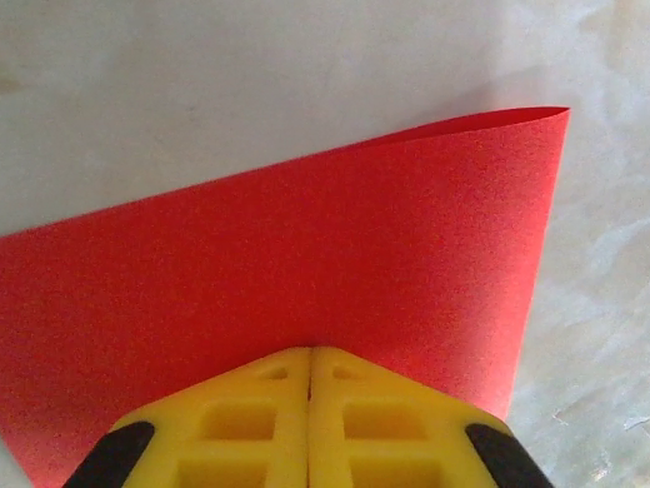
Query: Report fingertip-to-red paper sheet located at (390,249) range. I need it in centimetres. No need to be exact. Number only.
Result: 3
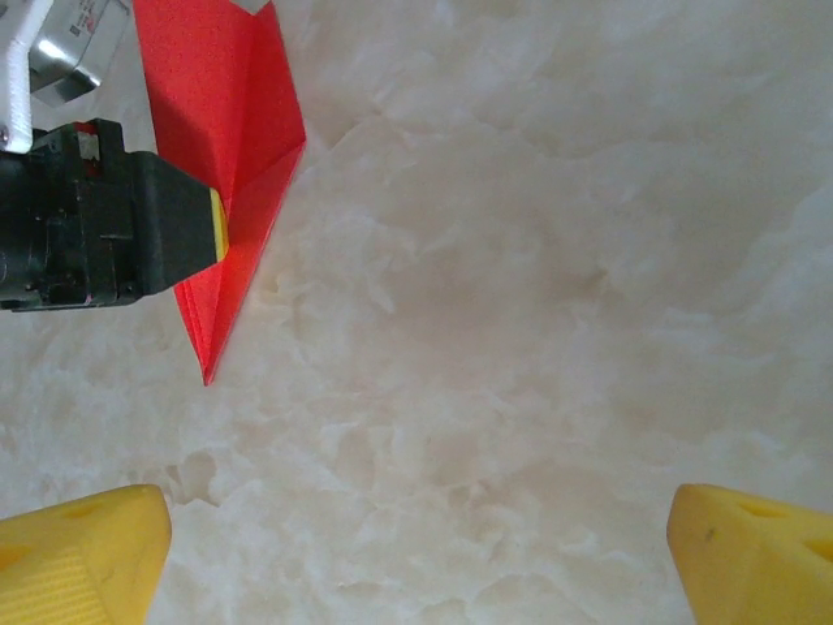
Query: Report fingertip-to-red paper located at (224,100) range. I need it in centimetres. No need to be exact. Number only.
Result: 25
